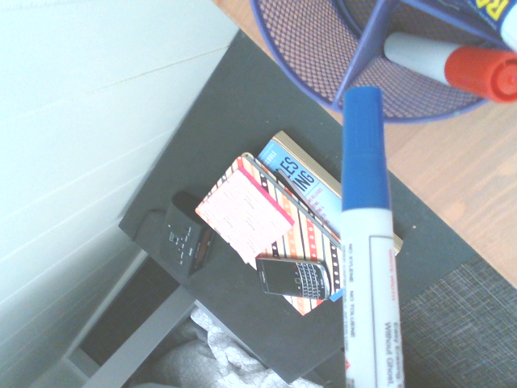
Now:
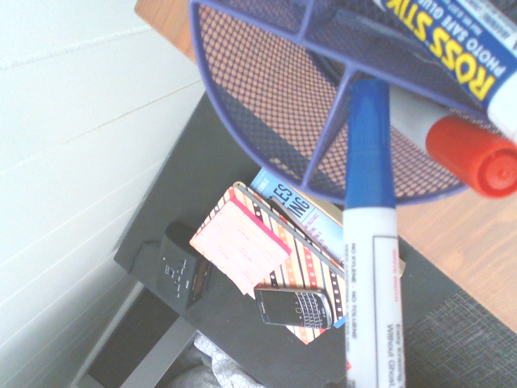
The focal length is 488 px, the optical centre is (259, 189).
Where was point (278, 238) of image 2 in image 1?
[282, 209]
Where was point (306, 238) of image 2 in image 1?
[309, 211]
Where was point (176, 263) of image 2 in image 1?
[181, 230]
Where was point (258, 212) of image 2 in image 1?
[265, 183]
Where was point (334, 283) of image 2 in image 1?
[333, 255]
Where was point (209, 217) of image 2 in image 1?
[216, 185]
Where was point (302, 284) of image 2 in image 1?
[303, 256]
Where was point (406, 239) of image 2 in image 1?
[413, 190]
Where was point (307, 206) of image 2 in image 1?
[312, 180]
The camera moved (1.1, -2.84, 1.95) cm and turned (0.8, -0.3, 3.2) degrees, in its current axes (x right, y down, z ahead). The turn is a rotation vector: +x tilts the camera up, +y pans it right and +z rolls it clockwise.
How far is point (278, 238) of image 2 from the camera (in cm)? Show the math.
Same point in image 1: (282, 209)
Lens distortion: small
Without the rotation = (282, 209) rotated by (-0.8, 0.3, -3.2) degrees = (286, 214)
Shift in y = 214 - 238 = -24 px
Pixels from centre = 214 - 189 = 25 px
Depth = (focal length * move down - pixels from centre * move ahead) / shift = (488 * (-2.84) - 25 * 1.95) / (-24) = (-1385.92 - 48.75) / (-24) = -1434.67 / (-24) = 59.8 cm
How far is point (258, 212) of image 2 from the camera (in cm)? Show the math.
Same point in image 1: (265, 183)
Lens distortion: small
Without the rotation = (265, 183) rotated by (-0.8, 0.3, -3.2) degrees = (267, 189)
Shift in y = 189 - 212 = -23 px
Pixels from centre = 189 - 189 = 0 px
Depth = (focal length * move down - pixels from centre * move ahead) / shift = (488 * (-2.84) - 0 * 1.95) / (-23) = (-1385.92 - 0) / (-23) = -1385.92 / (-23) = 60.3 cm
